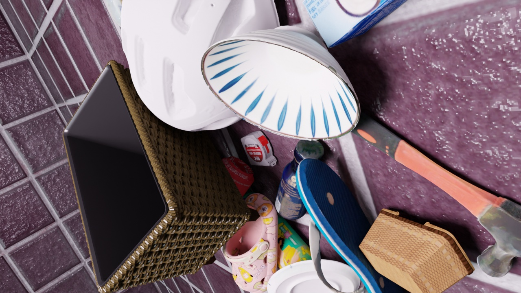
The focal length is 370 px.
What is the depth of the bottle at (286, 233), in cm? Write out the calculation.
Endpoints: (249, 190), (285, 266)
Real size ≈ 16.0 cm
Apparent size = √((285 − 249)² + (266 − 190)²) = 84 px
Depth = focal length × real size ÷ apparent size = 370 × 16.0 ÷ 84 = 70.5 cm
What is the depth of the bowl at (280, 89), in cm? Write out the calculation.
Endpoints: (206, 82), (351, 83)
Real size ≈ 16.0 cm
Apparent size = √((351 − 206)² + (83 − 82)²) = 145 px
Depth = focal length × real size ÷ apparent size = 370 × 16.0 ÷ 145 = 40.8 cm
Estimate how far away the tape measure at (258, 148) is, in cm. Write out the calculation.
Endpoints: (255, 131), (268, 166)
Real size ≈ 6.5 cm
Apparent size = √((268 − 255)² + (166 − 131)²) = 37 px
Depth = focal length × real size ÷ apparent size = 370 × 6.5 ÷ 37 = 65.0 cm
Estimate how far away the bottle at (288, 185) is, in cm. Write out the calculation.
Endpoints: (310, 140), (286, 219)
Real size ≈ 12.5 cm
Apparent size = √((310 − 286)² + (219 − 140)²) = 83 px
Depth = focal length × real size ÷ apparent size = 370 × 12.5 ÷ 83 = 55.7 cm
